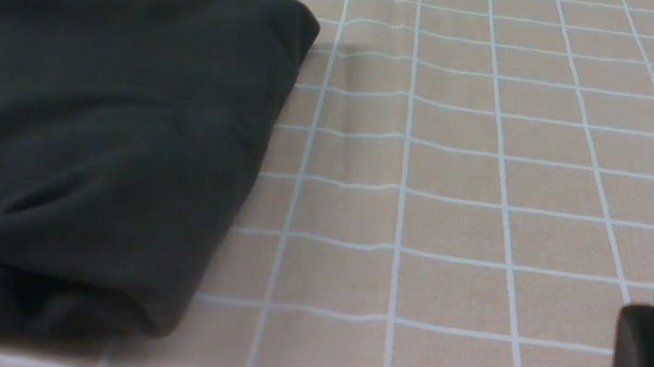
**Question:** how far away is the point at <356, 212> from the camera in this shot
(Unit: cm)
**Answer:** 35.5

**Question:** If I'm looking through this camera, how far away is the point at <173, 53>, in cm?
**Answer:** 38.2

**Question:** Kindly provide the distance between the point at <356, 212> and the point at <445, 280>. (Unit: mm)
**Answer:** 52

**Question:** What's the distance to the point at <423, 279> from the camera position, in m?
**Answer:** 0.326

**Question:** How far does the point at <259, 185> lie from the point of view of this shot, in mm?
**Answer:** 363

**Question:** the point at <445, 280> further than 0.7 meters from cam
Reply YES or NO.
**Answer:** NO

